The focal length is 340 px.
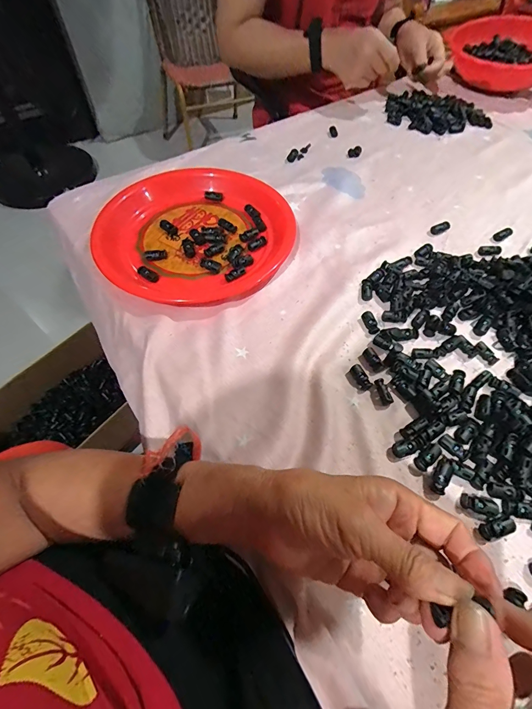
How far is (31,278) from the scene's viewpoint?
1.129 meters

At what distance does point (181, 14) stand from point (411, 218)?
53.70 inches

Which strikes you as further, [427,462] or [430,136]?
[430,136]

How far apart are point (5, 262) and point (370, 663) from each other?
4.251 feet

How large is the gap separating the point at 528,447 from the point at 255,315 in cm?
29.6

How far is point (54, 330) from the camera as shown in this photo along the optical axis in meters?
1.395

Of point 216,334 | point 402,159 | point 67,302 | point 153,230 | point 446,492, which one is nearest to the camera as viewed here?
point 446,492

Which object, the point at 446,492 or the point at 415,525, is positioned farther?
the point at 446,492

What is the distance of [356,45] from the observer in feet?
1.909

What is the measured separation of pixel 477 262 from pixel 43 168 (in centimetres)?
149.4

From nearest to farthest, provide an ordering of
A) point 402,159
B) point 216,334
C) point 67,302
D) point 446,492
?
point 446,492
point 216,334
point 402,159
point 67,302

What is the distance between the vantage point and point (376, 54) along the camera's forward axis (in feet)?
1.935

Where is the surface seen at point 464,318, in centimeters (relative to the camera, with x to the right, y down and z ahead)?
(23.4, -4.3, 39.9)

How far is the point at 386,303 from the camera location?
0.409m

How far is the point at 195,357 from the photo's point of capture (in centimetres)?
36.7

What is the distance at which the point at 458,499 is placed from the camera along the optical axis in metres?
0.297

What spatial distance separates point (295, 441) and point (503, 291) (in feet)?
1.006

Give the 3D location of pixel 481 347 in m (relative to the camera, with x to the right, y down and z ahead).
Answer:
(0.237, -0.008, 0.371)

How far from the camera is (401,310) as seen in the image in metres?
0.395

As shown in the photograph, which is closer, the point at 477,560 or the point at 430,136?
the point at 477,560

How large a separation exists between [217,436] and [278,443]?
0.058 meters

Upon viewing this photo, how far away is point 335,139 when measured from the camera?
0.604 metres

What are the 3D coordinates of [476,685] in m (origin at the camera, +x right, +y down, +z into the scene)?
(0.089, 0.140, 0.143)
